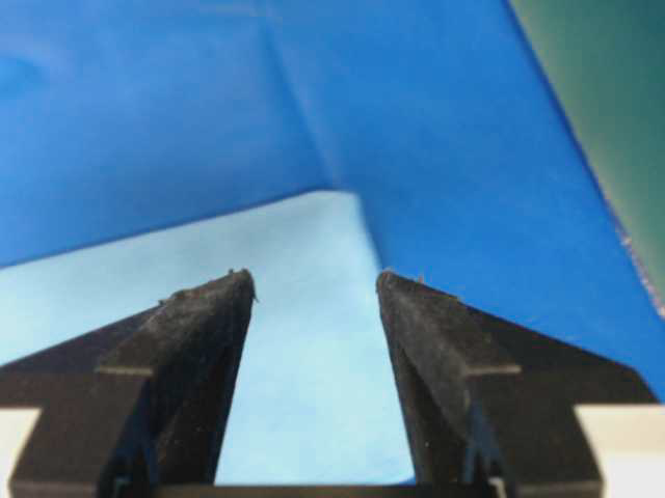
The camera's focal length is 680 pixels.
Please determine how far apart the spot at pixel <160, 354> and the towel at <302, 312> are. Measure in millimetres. Around 235 millimeters.
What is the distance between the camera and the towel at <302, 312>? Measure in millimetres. Around 328 millimeters.
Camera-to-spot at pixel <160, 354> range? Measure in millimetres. Around 94 millimeters.
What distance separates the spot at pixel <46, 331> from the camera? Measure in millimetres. Around 306 millimeters.
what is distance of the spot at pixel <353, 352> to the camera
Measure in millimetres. Around 326 millimeters.
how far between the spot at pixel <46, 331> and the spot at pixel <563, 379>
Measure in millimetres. Around 272 millimeters.
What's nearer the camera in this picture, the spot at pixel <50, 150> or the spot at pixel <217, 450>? The spot at pixel <217, 450>.
